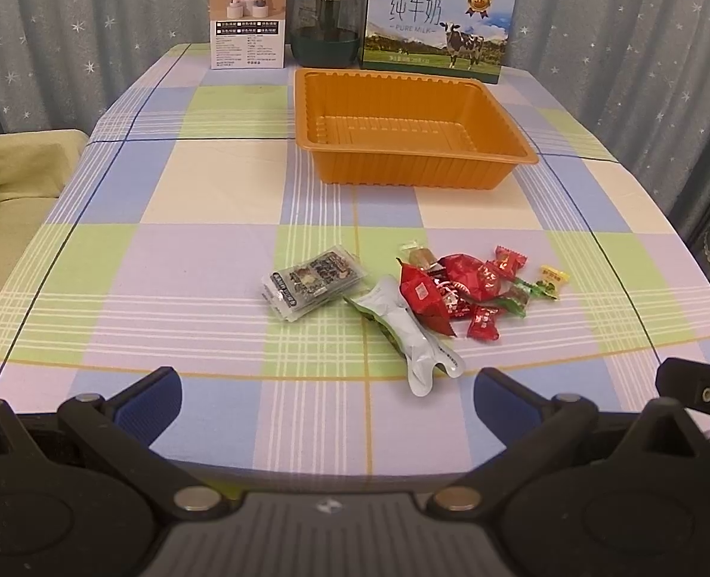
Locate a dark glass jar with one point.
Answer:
(327, 29)

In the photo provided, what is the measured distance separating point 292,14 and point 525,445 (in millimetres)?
825

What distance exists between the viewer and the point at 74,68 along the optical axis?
0.85 m

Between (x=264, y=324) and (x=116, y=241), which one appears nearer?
(x=264, y=324)

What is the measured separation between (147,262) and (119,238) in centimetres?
5.1

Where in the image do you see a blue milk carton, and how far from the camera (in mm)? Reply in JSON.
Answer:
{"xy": [438, 23], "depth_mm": 693}

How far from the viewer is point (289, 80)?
689 mm

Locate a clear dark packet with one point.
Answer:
[312,281]

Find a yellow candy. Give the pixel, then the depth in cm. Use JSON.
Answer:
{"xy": [554, 277], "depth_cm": 41.3}

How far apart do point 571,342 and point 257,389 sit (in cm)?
27.7

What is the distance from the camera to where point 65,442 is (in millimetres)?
76

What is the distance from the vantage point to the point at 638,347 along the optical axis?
1.226 ft

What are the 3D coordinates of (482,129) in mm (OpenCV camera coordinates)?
(179, -216, 570)

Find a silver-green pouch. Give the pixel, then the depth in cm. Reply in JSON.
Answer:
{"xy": [410, 336], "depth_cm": 33.3}

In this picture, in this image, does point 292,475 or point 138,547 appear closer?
point 138,547

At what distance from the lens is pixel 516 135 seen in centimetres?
49.9

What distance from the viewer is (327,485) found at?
27.3 cm

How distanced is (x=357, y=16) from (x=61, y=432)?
2.630 ft

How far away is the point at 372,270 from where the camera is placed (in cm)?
41.1

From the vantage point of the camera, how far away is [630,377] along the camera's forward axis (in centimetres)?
34.9

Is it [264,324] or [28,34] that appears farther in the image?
[28,34]

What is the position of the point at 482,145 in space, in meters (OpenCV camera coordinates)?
(0.177, -0.193, 0.569)

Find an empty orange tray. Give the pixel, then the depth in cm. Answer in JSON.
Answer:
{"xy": [413, 178], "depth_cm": 49.5}
